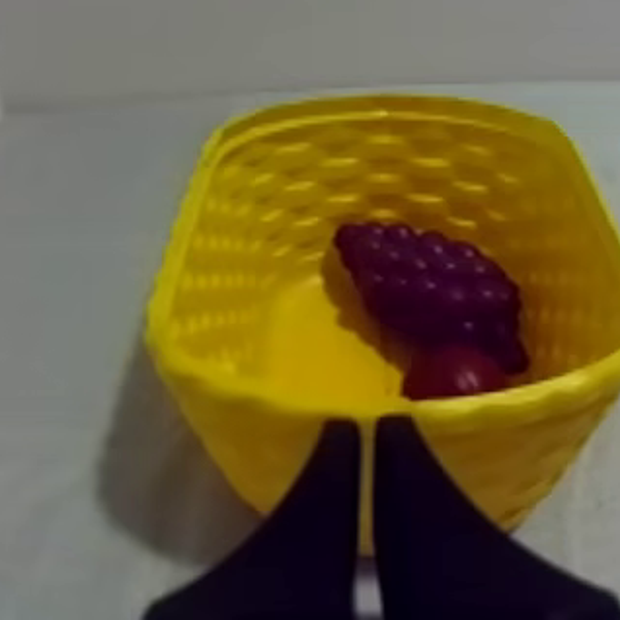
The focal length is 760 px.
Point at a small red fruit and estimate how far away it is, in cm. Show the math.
Position in the image: (451, 375)
Edges: (406, 375), (497, 367)
Size in the image = sqrt((497 - 406)^2 + (375 - 367)^2) = 91 px
True size ≈ 4.1 cm
Depth = focal length * true size / size in the image = 760 * 4.1 / 91 = 34.2 cm
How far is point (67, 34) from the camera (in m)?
0.660
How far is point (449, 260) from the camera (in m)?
0.387
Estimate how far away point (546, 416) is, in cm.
22.0
